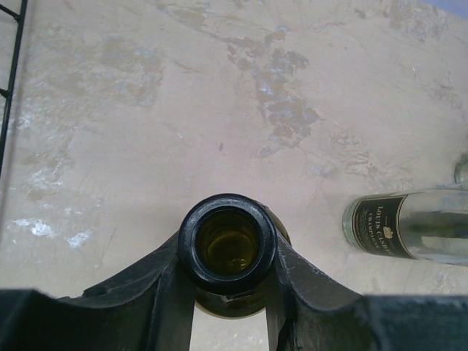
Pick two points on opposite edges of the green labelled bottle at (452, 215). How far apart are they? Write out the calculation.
Physical size ≈ 7.9 cm
Endpoints: (446, 263), (456, 189)
Size in the image = sqrt((456 - 446)^2 + (263 - 189)^2) = 75 px
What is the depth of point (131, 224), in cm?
35.5
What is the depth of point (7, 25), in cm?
33.5
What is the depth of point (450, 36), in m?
0.601
